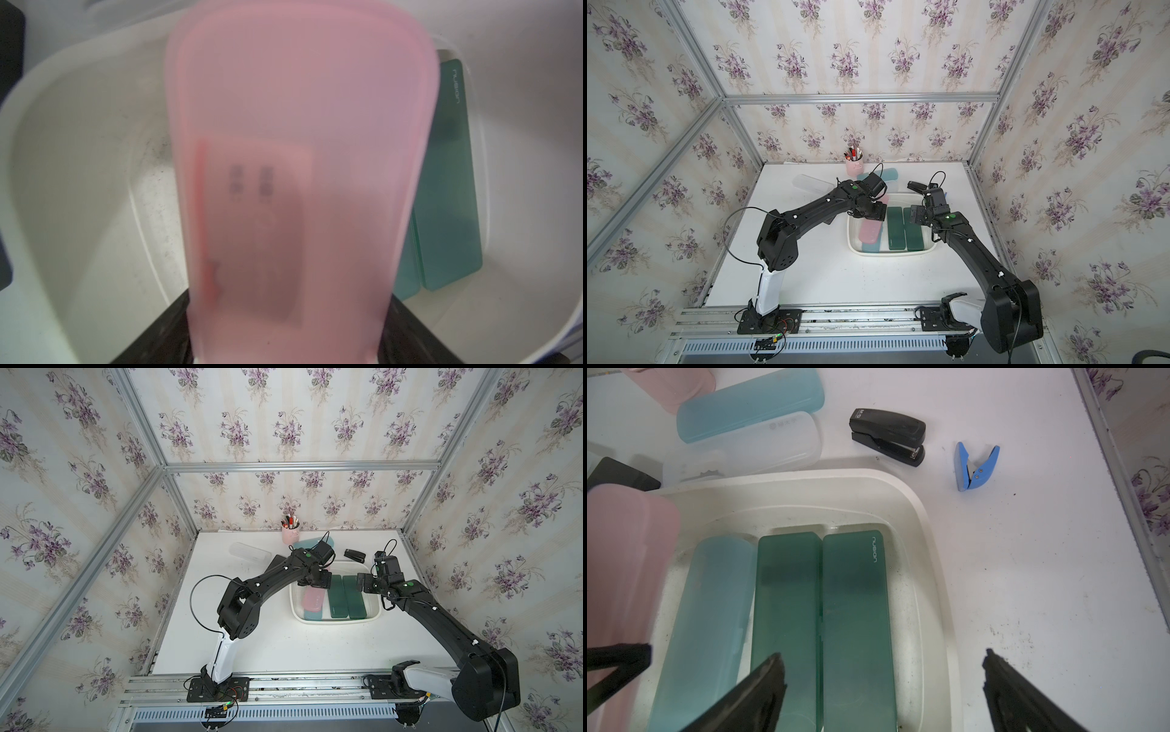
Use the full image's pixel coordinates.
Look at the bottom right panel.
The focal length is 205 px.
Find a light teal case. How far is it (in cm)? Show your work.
Pixel: (707, 620)
Edges: (672, 628), (743, 647)
Span in the image = sqrt((743 - 672)^2 + (647 - 628)^2) = 73 px
Real span: about 8.2 cm
Depth = focal length * real span / span in the image = 205 * 8.2 / 73 = 23.0 cm
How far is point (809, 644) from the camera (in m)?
0.211
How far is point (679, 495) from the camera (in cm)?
20.7
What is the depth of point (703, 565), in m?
0.244
